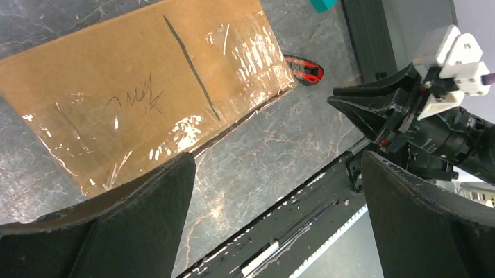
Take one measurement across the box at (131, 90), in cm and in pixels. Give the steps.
True size ≈ 18.8 cm
Endpoints: (35, 133), (271, 29)
Size in pixels = √((271 − 35)² + (133 − 29)²) = 258 px
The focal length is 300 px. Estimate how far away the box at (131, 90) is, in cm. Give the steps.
Distance = focal length × true size / size in pixels = 300 × 18.8 / 258 = 21.9 cm
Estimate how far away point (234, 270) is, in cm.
42.8
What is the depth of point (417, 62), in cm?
25.2
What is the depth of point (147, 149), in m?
0.21
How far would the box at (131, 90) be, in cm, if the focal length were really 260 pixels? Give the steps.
Distance = focal length × true size / size in pixels = 260 × 18.8 / 258 = 18.9 cm
